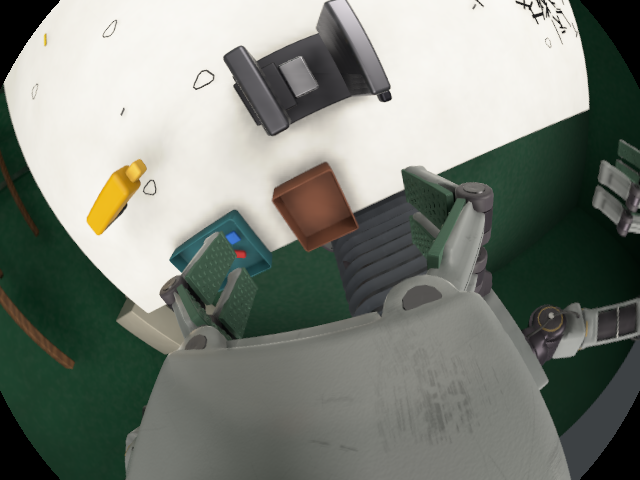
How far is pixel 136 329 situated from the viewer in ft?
3.314

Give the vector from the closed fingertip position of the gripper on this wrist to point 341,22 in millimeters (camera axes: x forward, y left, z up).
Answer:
(9, -23, 225)

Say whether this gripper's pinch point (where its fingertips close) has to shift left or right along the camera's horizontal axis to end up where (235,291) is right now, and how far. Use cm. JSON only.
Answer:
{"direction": "left", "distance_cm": 5.1}

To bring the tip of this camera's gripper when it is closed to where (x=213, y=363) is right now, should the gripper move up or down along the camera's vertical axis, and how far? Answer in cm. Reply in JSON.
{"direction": "down", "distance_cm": 2.9}

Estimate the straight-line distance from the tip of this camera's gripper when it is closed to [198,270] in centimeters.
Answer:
7.2

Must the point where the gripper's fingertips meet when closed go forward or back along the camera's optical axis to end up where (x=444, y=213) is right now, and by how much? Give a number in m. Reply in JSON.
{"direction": "back", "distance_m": 0.054}

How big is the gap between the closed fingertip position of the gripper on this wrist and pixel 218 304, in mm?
74

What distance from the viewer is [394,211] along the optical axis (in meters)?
0.533

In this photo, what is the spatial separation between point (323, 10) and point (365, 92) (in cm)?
11.6

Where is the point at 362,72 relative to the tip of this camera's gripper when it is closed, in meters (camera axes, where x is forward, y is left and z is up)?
(0.049, -0.046, 0.179)

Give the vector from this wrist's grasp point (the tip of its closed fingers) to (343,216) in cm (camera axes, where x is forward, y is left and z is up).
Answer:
(33.5, -5.2, 4.9)

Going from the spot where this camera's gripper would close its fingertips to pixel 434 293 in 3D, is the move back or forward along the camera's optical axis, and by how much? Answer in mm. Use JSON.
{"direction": "back", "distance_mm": 93}

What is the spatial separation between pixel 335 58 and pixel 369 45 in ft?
0.258

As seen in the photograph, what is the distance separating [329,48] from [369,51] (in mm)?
86

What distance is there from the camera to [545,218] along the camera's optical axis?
1.659 metres

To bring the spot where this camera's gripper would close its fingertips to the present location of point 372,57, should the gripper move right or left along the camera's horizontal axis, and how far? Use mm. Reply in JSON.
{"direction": "right", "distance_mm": 57}

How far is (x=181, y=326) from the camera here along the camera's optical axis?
0.063 metres

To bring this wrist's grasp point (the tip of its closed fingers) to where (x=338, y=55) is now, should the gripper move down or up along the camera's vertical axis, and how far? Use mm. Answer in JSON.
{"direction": "up", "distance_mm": 233}

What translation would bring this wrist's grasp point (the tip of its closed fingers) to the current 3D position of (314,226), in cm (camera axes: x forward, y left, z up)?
(34.2, 1.2, 2.7)

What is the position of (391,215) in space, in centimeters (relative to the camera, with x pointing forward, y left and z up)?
(53.3, -18.7, 6.4)
